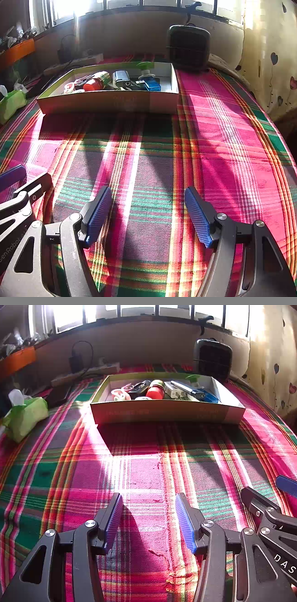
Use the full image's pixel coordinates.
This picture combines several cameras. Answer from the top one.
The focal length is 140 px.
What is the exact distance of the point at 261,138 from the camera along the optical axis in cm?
17.0

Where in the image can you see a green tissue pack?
[9,105]

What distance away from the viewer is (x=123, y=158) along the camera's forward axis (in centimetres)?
14.6

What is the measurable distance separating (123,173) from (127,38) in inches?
20.94

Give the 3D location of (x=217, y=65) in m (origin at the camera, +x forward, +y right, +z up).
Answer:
(0.372, 0.233, 0.284)

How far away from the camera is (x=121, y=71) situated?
23.3 centimetres

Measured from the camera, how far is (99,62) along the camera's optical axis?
411mm

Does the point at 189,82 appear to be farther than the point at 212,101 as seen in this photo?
Yes

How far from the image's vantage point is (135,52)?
18.15 inches

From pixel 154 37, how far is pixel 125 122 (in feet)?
1.48

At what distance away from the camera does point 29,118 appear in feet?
0.68

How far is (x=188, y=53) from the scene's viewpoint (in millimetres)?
295

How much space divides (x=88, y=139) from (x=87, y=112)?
0.06 m

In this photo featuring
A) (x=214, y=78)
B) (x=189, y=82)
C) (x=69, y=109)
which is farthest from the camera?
(x=214, y=78)

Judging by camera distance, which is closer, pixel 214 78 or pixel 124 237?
pixel 124 237

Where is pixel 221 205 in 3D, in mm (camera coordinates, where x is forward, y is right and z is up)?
(111, 69, -53)

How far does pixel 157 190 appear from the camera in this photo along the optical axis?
0.12 m

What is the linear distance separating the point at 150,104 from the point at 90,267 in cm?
19.6

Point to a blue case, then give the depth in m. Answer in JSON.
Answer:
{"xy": [152, 83], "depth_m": 0.226}

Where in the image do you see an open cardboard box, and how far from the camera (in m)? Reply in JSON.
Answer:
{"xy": [107, 104], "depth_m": 0.188}

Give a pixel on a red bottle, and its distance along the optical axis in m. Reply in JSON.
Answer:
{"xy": [93, 86], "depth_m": 0.209}
